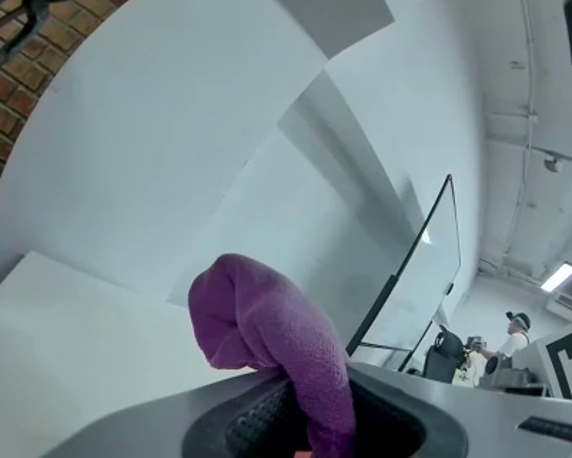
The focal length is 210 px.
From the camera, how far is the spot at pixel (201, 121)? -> Approximately 40.0 cm
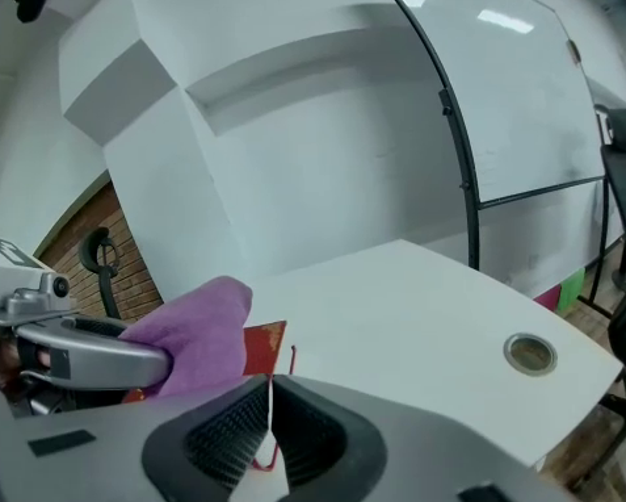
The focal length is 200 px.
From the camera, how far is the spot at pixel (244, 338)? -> Approximately 23.8 cm
